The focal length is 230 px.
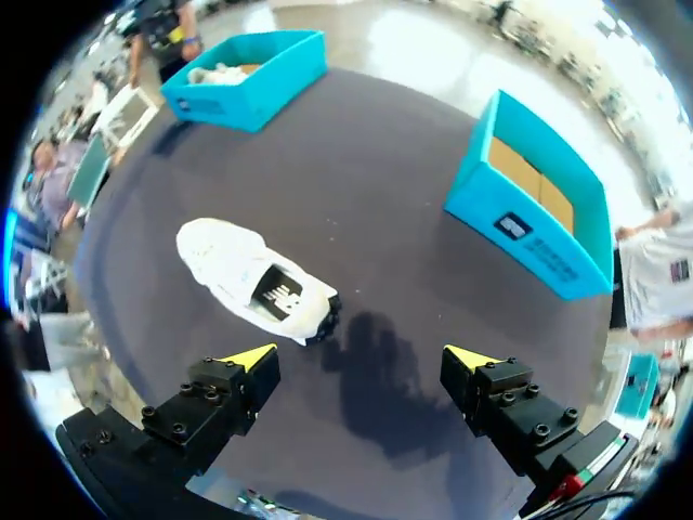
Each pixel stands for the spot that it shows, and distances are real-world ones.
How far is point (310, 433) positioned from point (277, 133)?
558 mm

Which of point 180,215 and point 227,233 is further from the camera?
point 180,215

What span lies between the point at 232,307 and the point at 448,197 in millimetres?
373

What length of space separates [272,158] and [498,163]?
1.592ft

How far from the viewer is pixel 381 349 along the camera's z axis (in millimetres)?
320

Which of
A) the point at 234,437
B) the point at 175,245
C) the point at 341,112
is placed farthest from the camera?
the point at 341,112

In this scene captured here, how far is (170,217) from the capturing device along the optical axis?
342mm

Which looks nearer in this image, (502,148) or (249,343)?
(249,343)

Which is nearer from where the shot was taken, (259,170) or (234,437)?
(234,437)

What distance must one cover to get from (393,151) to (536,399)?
0.44 meters

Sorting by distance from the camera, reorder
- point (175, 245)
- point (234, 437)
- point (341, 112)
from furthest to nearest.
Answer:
1. point (341, 112)
2. point (175, 245)
3. point (234, 437)

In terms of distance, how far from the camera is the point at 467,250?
36.3cm

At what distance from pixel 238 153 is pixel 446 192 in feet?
1.39

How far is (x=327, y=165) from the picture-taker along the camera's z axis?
382 millimetres

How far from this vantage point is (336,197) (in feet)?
1.21

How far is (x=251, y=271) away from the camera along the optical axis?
0.789ft

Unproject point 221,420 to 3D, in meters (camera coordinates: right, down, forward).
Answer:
(-0.045, 0.050, 0.051)

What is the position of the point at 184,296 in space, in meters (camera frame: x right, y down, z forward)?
(-0.314, 0.053, 0.313)

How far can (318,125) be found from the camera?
404 millimetres

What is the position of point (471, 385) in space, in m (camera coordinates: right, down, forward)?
(0.045, 0.049, 0.077)

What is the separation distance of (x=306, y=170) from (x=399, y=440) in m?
0.49

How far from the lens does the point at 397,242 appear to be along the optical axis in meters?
0.36

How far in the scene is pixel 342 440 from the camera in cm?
28.1
